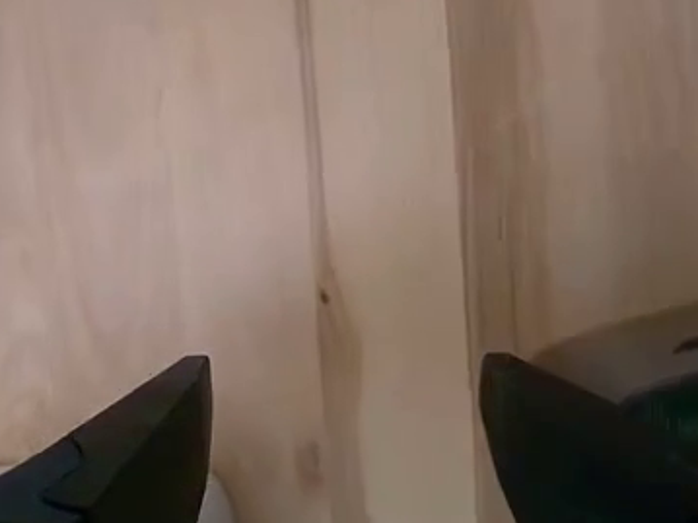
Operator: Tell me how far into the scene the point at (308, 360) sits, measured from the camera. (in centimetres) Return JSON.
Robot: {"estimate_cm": 20.7}
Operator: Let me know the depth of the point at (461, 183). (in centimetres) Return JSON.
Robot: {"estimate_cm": 20.6}
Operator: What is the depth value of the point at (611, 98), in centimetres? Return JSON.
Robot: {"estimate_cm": 20.5}
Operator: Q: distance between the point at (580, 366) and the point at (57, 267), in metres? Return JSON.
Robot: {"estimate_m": 0.173}
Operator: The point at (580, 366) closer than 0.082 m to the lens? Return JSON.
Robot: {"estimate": false}
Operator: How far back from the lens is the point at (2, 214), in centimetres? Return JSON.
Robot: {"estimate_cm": 20.5}
